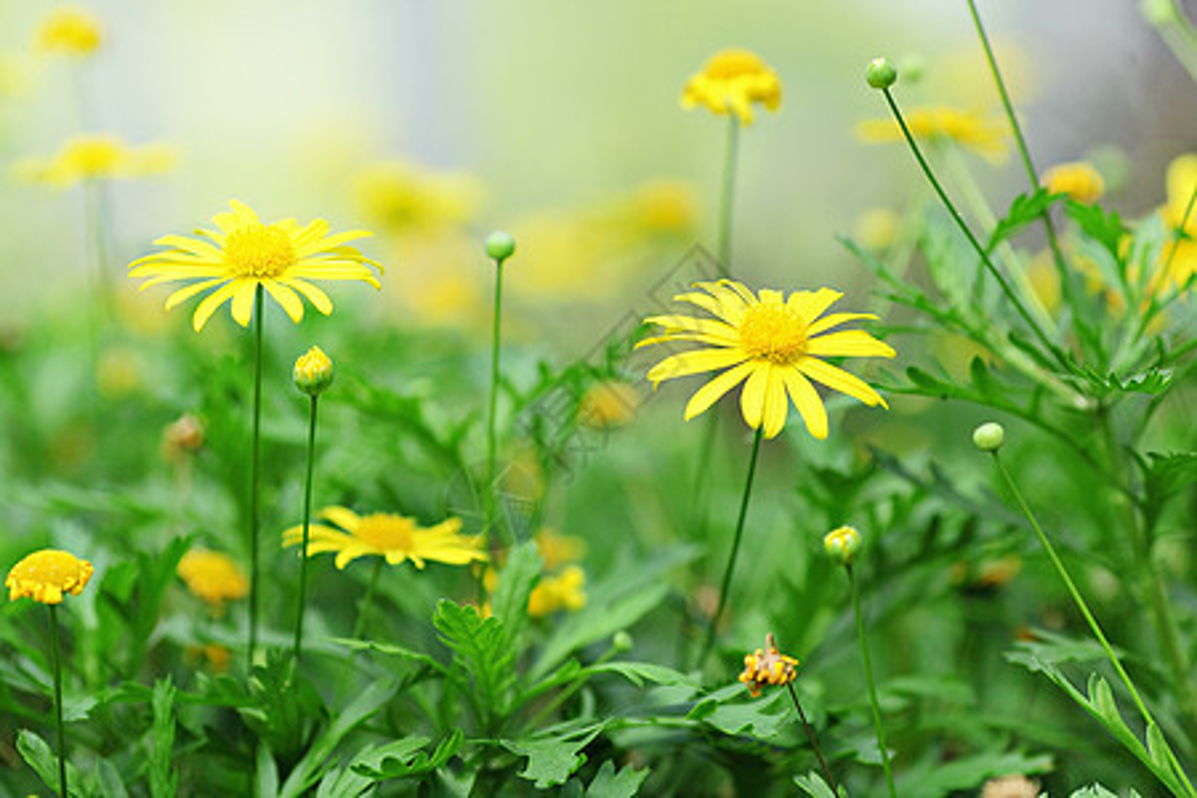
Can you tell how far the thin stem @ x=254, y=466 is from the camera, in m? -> ~0.386 m.
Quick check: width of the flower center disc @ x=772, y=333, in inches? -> ~0.5 in.
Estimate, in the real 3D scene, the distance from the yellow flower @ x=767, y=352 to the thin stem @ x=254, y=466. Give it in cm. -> ~10.7 cm.
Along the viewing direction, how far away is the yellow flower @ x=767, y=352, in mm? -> ~379 mm.
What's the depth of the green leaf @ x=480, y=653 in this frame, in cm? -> ~38.8 cm.
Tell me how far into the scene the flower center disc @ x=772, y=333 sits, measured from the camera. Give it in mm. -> ~379 mm.
